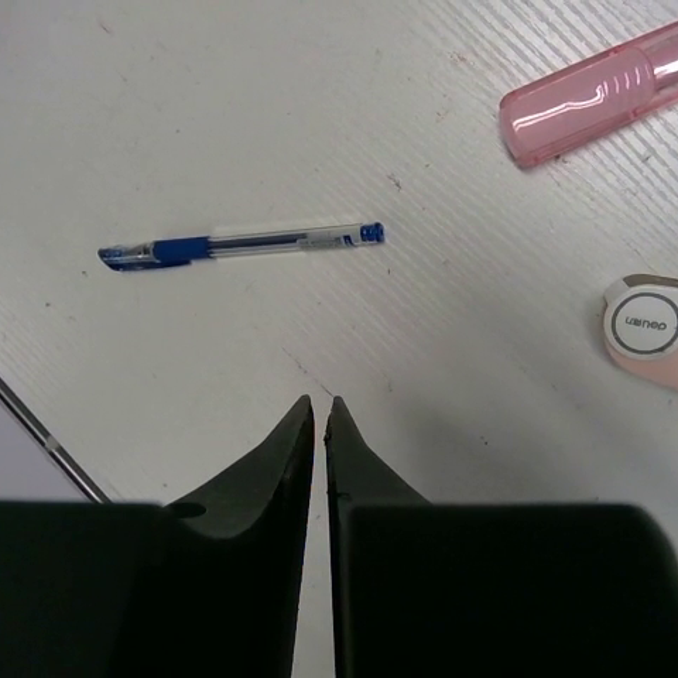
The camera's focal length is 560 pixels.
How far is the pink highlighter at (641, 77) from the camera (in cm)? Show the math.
Physical size ~ 2.4 cm
Edges: (626, 42), (655, 109)
Size in the image = sqrt((655 - 626)**2 + (109 - 42)**2) = 73 px
Distance = focal length * physical size / size in the image = 560 * 2.4 / 73 = 18.4 cm
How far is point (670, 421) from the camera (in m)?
0.210
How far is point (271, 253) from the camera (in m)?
0.254
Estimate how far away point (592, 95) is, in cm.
18.6
